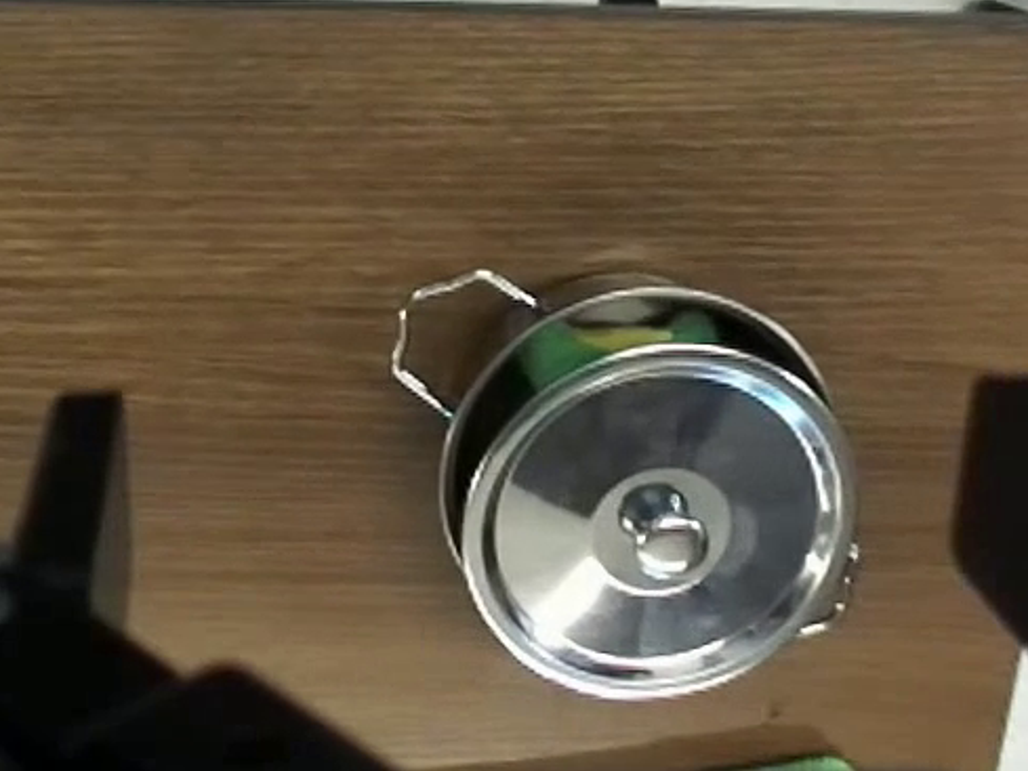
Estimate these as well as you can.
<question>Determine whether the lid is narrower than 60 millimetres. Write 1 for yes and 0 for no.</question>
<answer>0</answer>
